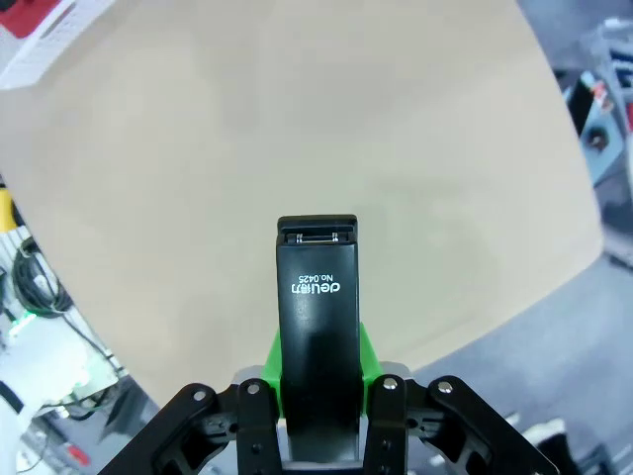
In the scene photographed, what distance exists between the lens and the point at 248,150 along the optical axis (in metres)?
0.316

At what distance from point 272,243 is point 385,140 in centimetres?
14.4

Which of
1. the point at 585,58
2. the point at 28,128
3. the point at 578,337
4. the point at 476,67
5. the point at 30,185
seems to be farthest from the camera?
the point at 578,337

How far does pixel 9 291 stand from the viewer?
51.3 centimetres

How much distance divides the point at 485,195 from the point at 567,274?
0.156 meters

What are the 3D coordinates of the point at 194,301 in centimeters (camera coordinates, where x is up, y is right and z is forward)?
(-6.1, -13.1, 36.7)

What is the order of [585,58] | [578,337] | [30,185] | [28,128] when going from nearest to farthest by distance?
1. [28,128]
2. [30,185]
3. [585,58]
4. [578,337]

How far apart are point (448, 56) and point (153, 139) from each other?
28.7 cm

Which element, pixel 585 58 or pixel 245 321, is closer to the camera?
pixel 245 321

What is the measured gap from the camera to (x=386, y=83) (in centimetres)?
29.4

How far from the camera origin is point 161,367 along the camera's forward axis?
1.303 ft

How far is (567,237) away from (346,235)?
348 millimetres

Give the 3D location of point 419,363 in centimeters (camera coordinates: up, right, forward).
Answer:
(-13.7, 11.9, 38.8)

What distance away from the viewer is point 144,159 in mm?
320

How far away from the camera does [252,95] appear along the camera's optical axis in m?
0.300

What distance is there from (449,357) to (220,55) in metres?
1.493

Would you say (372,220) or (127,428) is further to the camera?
(127,428)

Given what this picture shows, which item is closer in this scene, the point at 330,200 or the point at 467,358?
the point at 330,200

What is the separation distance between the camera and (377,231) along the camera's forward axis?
0.339m

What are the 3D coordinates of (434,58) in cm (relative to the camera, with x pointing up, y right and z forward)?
(16.8, 10.7, 28.4)

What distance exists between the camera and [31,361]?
0.452 metres

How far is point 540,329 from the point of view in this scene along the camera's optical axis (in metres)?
1.408

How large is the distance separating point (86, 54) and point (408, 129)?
0.337 metres
